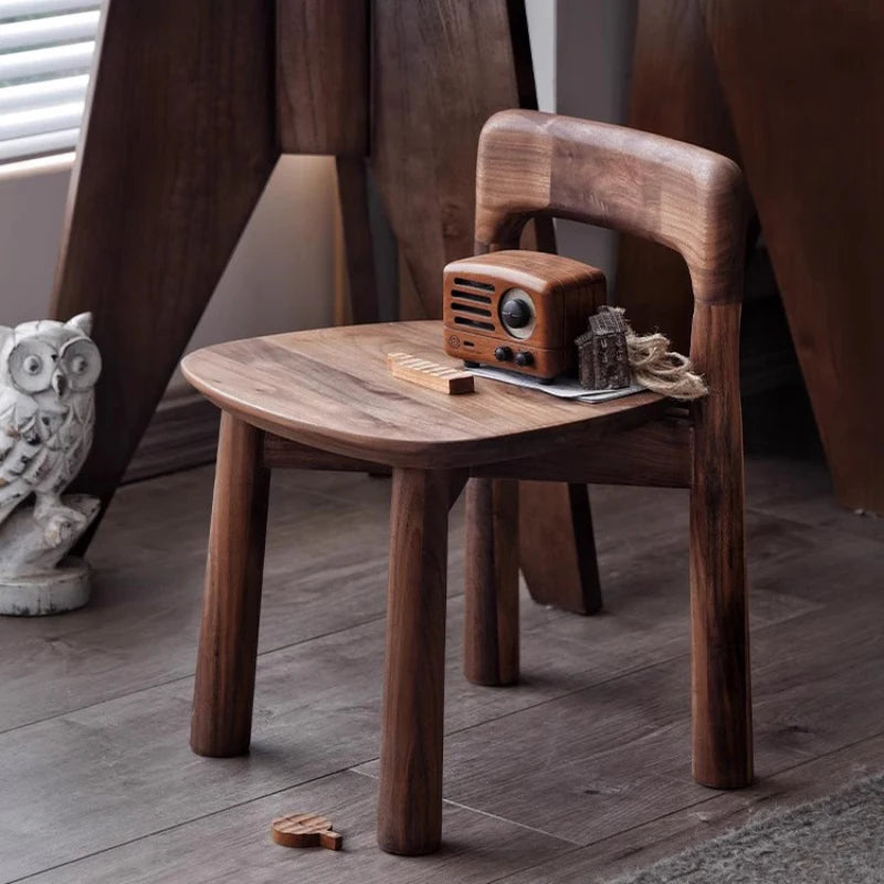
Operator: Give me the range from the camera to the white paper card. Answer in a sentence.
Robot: It's about 1.79 m away.
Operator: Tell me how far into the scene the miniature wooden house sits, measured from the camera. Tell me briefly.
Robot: Close to 1.78 m.
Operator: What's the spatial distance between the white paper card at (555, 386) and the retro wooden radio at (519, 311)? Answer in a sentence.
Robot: They're about 0.06 m apart.
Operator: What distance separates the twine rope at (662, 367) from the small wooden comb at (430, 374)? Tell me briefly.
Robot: Around 0.16 m, point to point.
